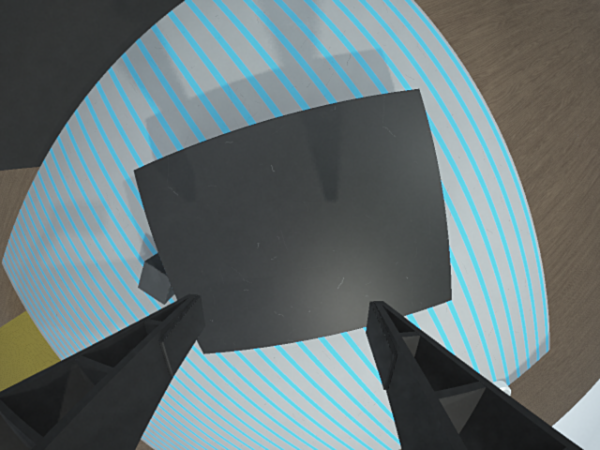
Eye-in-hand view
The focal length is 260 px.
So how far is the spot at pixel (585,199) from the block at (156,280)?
223.1cm
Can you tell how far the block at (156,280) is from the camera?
21.9cm
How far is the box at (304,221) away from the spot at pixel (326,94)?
12.3cm
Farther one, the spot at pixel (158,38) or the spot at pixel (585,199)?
The spot at pixel (585,199)
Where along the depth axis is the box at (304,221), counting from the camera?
16.9cm
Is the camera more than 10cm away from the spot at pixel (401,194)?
Yes
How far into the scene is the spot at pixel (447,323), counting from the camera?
25.7cm
